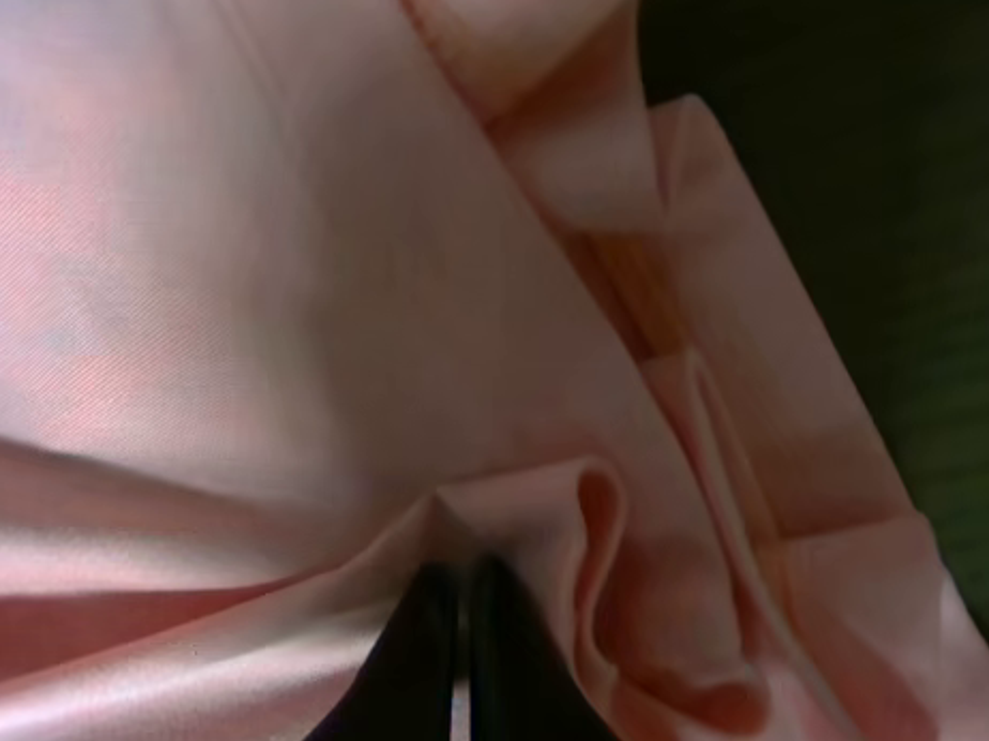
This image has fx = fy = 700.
As the gripper's camera sees it, which way, up or down, to aim at the pink fabric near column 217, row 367? Reply in plain English.
Answer: To point right at the pink fabric, the image-frame shift for the gripper is up.
If the gripper were to line up with the pink fabric, would it shift left or right? Reply in plain English.
Answer: Relative to the gripper, the pink fabric is on the left.
How far ahead of the fingertips, along the approach axis, is the pink fabric? (in centimetres) Reply in plain English.
Answer: In the gripper's forward direction, the gap from the tips to the pink fabric measures 1.5 cm.
